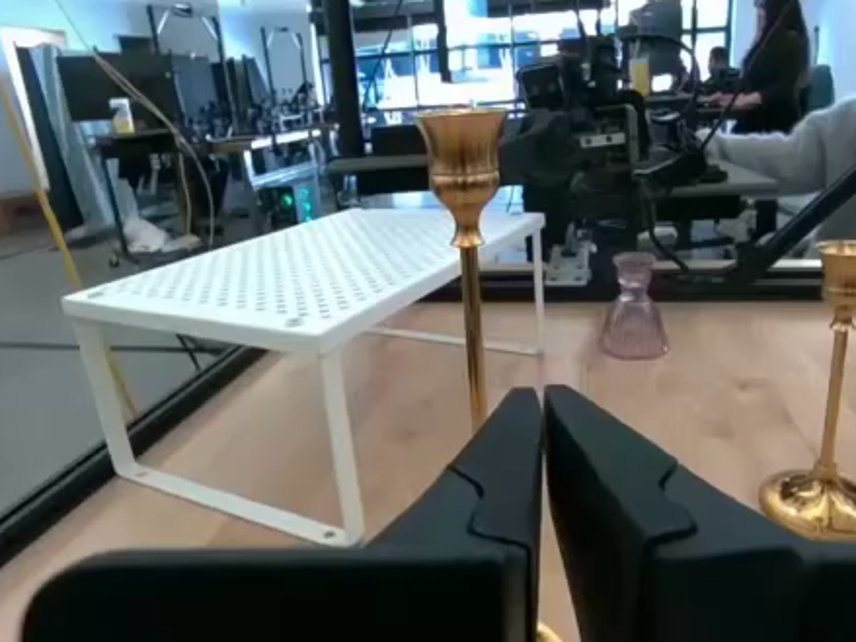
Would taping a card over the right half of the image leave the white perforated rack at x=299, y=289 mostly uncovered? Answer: yes
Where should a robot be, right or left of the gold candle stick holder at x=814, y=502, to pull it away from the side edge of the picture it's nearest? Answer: left
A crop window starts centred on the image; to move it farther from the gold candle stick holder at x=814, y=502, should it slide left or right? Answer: left
